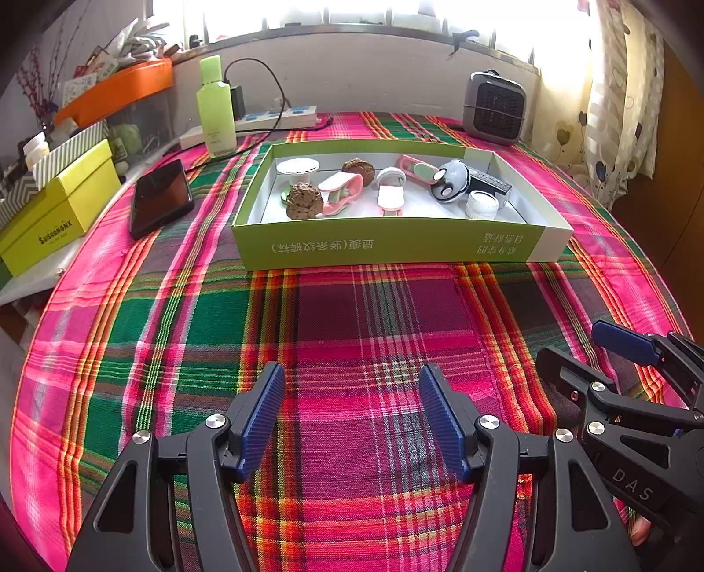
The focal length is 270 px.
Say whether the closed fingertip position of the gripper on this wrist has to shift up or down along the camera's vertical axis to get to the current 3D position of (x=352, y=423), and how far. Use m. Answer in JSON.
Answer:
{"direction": "down", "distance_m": 0.019}

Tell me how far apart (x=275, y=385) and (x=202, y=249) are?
0.453 ft

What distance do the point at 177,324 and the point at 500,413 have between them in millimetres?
186

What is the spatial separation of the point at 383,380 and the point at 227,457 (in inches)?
3.13

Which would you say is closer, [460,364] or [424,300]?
[460,364]

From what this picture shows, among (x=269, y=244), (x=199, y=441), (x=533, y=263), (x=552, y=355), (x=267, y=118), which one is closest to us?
(x=199, y=441)

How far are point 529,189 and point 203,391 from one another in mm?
291

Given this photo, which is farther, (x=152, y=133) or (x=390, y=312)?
(x=152, y=133)

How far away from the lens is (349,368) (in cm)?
12.7

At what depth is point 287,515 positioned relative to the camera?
0.271 ft

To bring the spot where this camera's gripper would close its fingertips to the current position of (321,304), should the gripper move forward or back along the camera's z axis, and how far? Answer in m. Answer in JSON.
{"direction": "forward", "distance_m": 0.020}

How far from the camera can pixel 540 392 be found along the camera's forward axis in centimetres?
11.4

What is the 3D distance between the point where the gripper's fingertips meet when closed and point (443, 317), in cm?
5.9

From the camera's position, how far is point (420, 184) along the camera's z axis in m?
0.241

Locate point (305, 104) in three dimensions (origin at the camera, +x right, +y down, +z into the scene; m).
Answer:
(-0.107, -0.449, 0.500)

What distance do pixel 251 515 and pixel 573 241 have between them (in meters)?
0.326

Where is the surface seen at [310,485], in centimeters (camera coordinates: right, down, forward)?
(-1.7, 7.7, 9.2)

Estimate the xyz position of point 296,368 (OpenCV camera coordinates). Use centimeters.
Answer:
(-2.7, 3.4, 12.6)

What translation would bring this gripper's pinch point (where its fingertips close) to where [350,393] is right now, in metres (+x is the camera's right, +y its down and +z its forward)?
(-0.001, 0.008, -0.012)

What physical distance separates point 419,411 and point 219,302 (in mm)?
127

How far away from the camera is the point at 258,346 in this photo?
134 mm

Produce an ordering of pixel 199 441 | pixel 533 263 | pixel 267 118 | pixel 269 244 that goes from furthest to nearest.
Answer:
pixel 267 118, pixel 533 263, pixel 269 244, pixel 199 441

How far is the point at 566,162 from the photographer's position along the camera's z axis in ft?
1.675

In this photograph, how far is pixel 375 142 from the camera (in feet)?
0.770

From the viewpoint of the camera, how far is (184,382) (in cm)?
11.8

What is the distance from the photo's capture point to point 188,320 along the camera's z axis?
0.143m

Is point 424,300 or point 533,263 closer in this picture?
point 424,300
